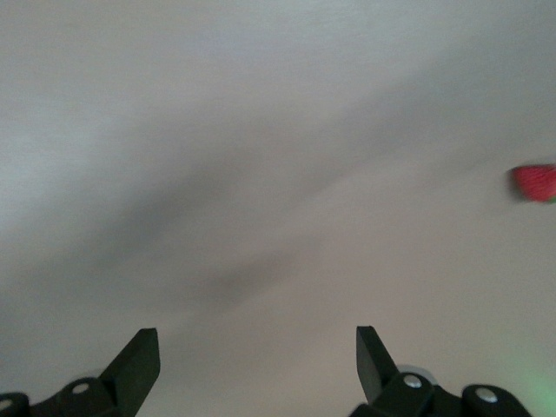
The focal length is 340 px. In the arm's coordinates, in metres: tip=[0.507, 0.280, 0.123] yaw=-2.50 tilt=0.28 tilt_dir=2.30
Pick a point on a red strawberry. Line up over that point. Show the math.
Red strawberry: at (535, 180)
Going straight down, the gripper lands at: (261, 225)
Gap right in the image: about 0.220 m
Gap up in the image: about 0.035 m
Image right, in the arm's axes = (cos(yaw), sin(yaw)) = (cos(-2.50), sin(-2.50)) = (-0.801, -0.598)
Image up, in the arm's axes = (-sin(yaw), cos(yaw)) = (0.598, -0.801)
Move = gap right * image right + gap up * image up = 0.220 * (-0.801, -0.598) + 0.035 * (0.598, -0.801) = (-0.155, -0.160) m
Goal = tip + move = (0.507, 0.280) + (-0.155, -0.160) = (0.352, 0.120) m
Length of the move = sqrt((-0.155)^2 + (-0.160)^2) = 0.223 m
Lined up to begin with (within 0.02 m)? 0.223 >= 0.02, so no
